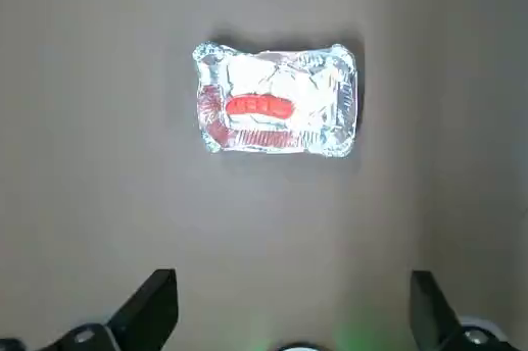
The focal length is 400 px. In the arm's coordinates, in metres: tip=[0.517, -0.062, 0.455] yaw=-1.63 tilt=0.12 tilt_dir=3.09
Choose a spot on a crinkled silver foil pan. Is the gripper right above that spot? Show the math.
Crinkled silver foil pan: pixel (332, 96)
Spot straight below the gripper: (316, 108)
Gap right in the image ≈ 0.023 m
Gap up in the image ≈ 0.018 m
Image right, in the arm's axes = (cos(yaw), sin(yaw)) = (cos(-1.63), sin(-1.63)) = (-0.059, -0.998)
Image up, in the arm's axes = (-sin(yaw), cos(yaw)) = (0.998, -0.059)
Move = gap right · image right + gap up · image up = 0.023 · (-0.059, -0.998) + 0.018 · (0.998, -0.059) = (0.017, -0.024) m
Goal = tip + move = (0.517, -0.062) + (0.017, -0.024) = (0.534, -0.086) m
Length of the move = √(0.017² + (-0.024)²) = 0.029 m
Lined up (within 0.02 m)? 0.029 ≥ 0.02, so no
